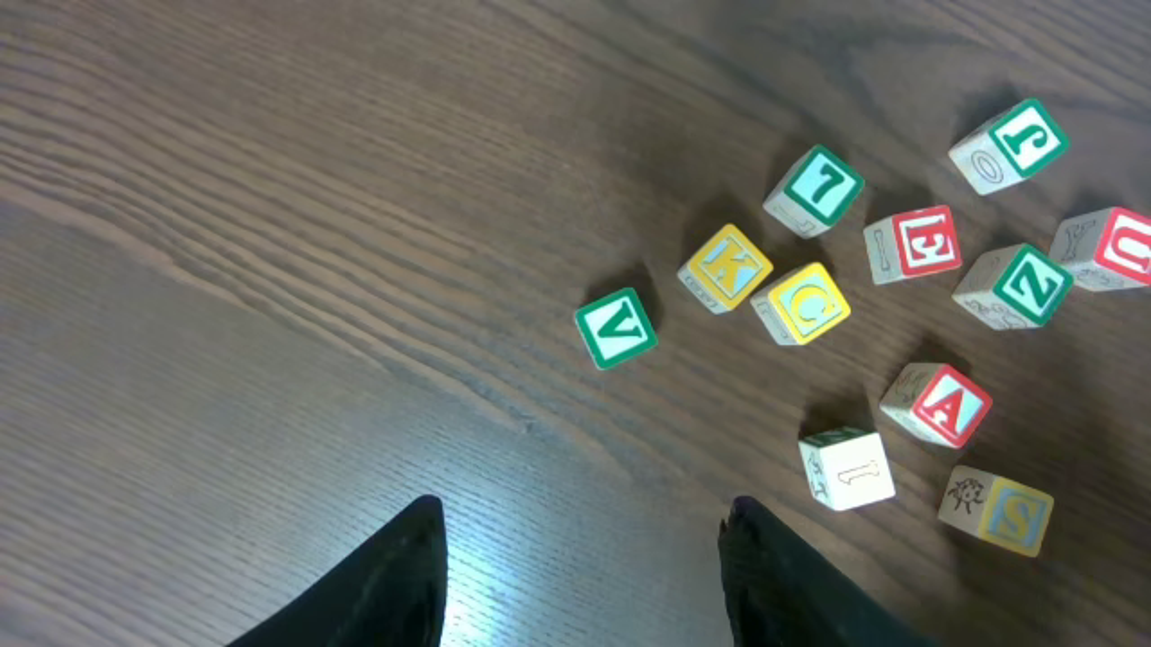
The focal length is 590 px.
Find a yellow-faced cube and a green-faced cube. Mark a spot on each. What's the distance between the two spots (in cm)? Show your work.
Yellow-faced cube: pixel (725, 270), depth ≈ 27.1 cm
Green-faced cube: pixel (1013, 288), depth ≈ 27.1 cm
Offset across the image ≈ 13.6 cm
Depth offset = 27.1 - 27.1 = 0.0 cm
Straight-line distance = sqrt(offset across the image^2 + depth offset^2) = sqrt(13.6^2 + 0.0^2) = 13.6 cm
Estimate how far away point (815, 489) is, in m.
0.29
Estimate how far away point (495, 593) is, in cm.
29.3
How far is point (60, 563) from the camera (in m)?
0.29
